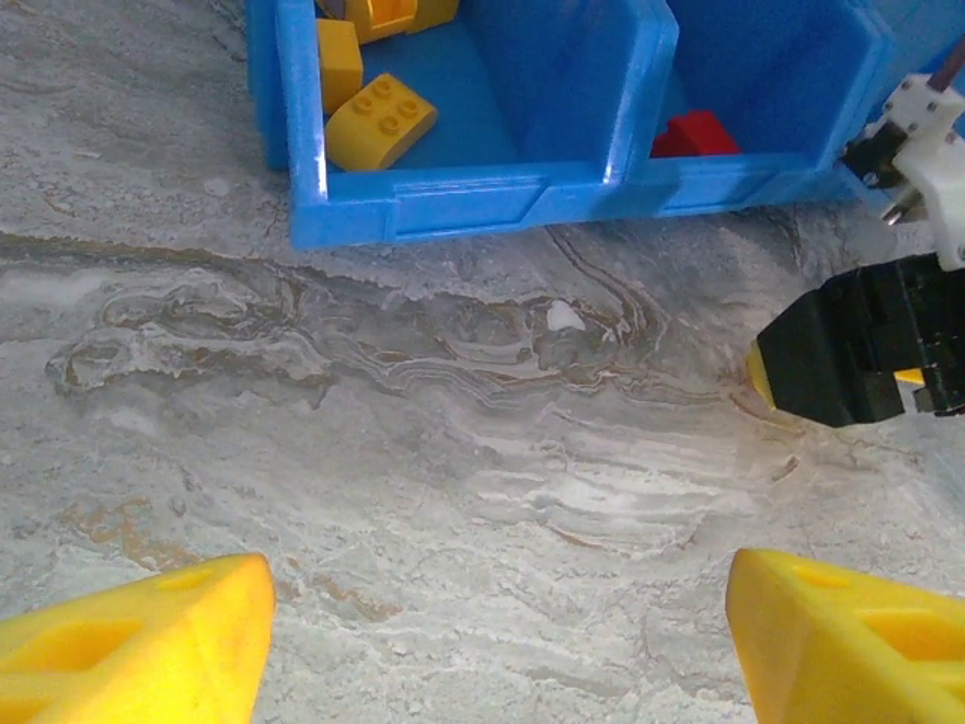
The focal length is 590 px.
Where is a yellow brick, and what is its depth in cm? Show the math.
Pixel: (377, 127)
Endpoints: (350, 99), (401, 154)
Apparent span = √((401 - 350)² + (154 - 99)²) = 75 px
True span ≈ 3.5 cm
Distance = focal length · true span / apparent span = 590 · 3.5 / 75 = 27.5 cm
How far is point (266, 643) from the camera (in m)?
0.092
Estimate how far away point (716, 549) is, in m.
0.289
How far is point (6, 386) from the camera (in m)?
0.217
